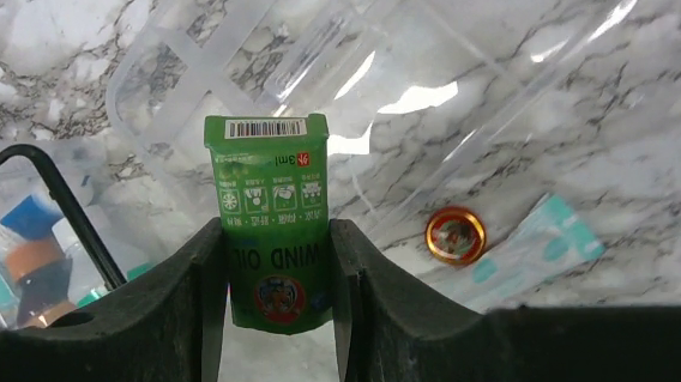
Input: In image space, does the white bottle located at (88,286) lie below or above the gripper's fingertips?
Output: below
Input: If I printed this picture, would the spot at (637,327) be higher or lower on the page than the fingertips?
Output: lower
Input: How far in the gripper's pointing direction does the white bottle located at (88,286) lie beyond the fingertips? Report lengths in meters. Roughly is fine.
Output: 0.03
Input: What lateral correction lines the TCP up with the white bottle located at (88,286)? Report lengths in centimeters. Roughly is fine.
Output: left by 10
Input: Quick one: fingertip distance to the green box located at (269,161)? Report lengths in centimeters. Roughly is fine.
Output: 3
